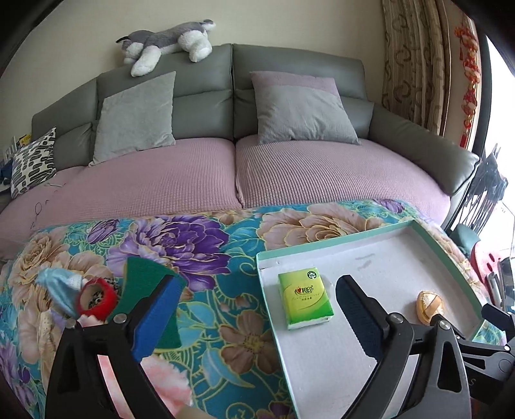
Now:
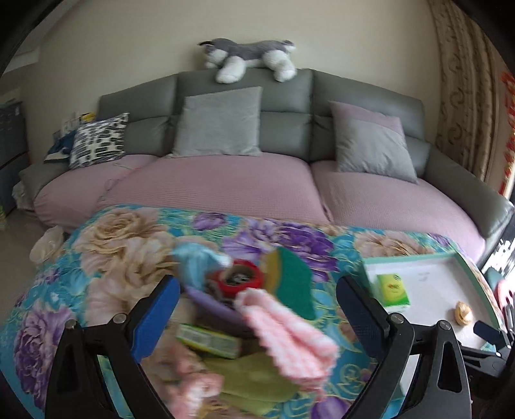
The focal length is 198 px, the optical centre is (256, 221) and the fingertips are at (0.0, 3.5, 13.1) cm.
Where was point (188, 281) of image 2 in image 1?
[59, 308]
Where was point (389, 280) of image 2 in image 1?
[298, 280]
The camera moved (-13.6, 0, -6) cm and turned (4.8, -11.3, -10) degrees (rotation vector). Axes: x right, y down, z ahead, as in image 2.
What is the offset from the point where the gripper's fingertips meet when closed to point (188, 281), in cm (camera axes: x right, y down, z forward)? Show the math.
Match in image 1: (59, 308)
Lens distortion: too large to triangulate
Depth ≈ 22.3 cm
Right of the camera ≈ -8.3 cm
Down from the camera ≈ 7.3 cm
Offset = (right, down, depth) − fingertips = (-8.3, 7.3, 22.3) − (0.0, 3.5, 13.1) = (-8.3, 3.8, 9.2) cm
Between the fingers? no
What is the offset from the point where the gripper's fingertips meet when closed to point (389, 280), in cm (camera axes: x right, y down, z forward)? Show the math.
Match in image 1: (298, 280)
Lens distortion: too large to triangulate
Depth ≈ 24.8 cm
Right of the camera ≈ 20.7 cm
Down from the camera ≈ 9.1 cm
Offset = (right, down, depth) − fingertips = (20.7, 9.1, 24.8) − (0.0, 3.5, 13.1) = (20.7, 5.6, 11.7) cm
Between the fingers? no
